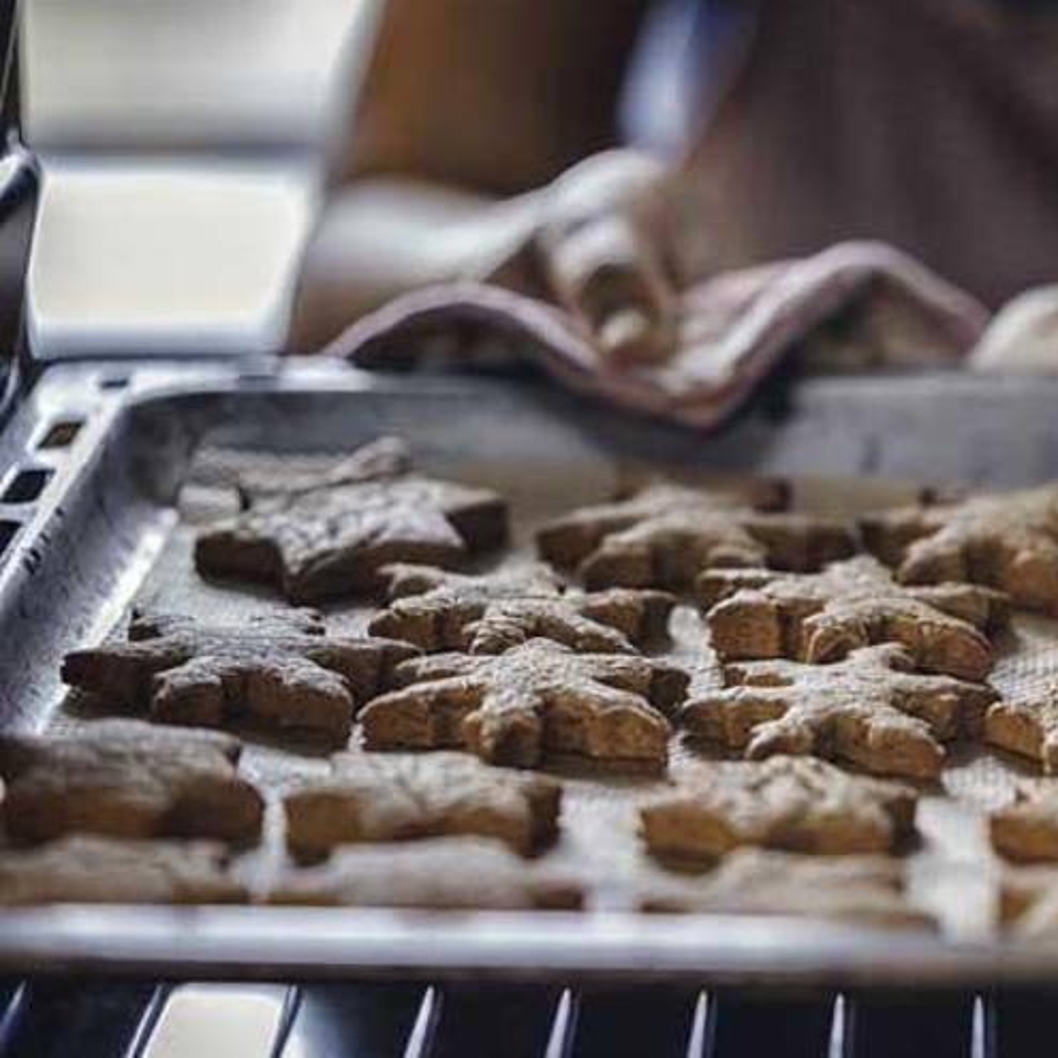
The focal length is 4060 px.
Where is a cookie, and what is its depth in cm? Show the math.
Location: (240, 674)
Edge pixels: (60, 670), (411, 657)
Apparent size = √((411 − 60)² + (670 − 657)²) = 351 px
Actual size ≈ 7.7 cm
Distance = focal length × actual size ÷ apparent size = 4060 × 7.7 ÷ 351 = 89.1 cm
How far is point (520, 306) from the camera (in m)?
1.050
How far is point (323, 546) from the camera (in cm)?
96.3
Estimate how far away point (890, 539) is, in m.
0.991
